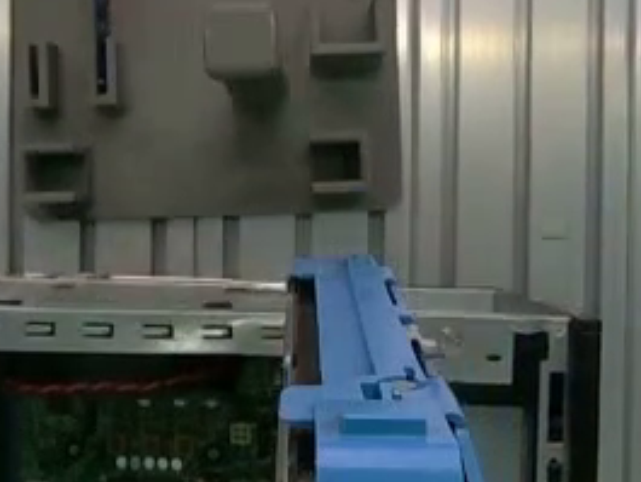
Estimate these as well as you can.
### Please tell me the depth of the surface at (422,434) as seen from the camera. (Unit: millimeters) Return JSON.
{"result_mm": 127}

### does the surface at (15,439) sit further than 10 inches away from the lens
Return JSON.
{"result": true}

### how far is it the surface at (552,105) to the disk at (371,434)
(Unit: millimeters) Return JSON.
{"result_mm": 434}

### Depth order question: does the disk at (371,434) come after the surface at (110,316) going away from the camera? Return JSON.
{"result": false}

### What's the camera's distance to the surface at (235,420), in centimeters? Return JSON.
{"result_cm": 51.1}

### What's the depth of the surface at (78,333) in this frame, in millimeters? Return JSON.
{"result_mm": 355}

